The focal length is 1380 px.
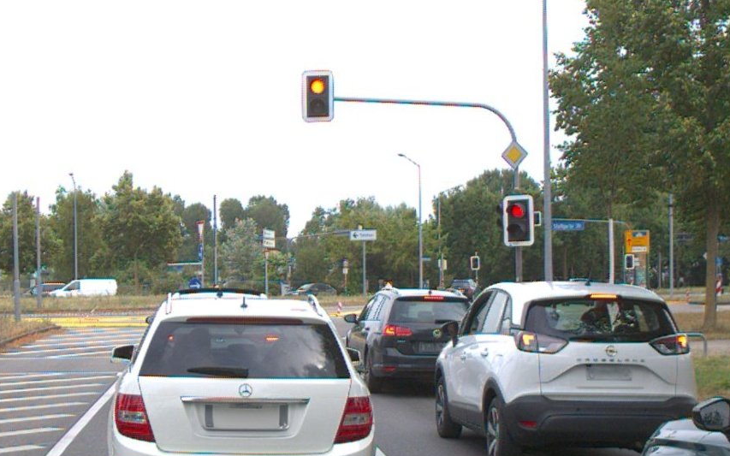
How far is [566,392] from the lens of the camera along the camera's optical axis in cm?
1151

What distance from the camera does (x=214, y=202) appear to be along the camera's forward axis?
40.3m

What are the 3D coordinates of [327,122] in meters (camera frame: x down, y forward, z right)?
(-2.04, 28.38, -0.78)

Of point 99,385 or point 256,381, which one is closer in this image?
point 256,381

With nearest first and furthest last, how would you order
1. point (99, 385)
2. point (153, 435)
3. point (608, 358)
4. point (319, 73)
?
point (153, 435)
point (608, 358)
point (99, 385)
point (319, 73)

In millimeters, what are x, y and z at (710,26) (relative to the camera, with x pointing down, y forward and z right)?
(-4900, 36622, 8827)

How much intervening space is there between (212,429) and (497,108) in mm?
21070

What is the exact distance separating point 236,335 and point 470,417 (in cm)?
526

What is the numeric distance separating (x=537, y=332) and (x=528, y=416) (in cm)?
66

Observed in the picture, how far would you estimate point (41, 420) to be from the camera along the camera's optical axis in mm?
15331

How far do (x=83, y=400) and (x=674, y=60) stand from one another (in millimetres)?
22545

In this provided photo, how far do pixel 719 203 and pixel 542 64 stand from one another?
706 cm

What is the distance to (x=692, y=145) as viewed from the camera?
3446cm

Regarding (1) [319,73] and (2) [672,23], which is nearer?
(1) [319,73]

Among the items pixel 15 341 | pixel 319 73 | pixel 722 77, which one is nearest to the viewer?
pixel 319 73

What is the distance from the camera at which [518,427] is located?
11571 mm

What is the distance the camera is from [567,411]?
37.5 ft

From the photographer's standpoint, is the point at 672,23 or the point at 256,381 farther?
the point at 672,23

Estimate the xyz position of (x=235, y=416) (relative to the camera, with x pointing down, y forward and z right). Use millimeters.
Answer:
(1076, 8218, -775)

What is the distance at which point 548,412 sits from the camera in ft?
37.5

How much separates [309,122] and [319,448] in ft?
66.6

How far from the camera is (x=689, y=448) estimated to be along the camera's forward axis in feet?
22.1

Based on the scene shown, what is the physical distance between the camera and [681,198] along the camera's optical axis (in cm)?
3831
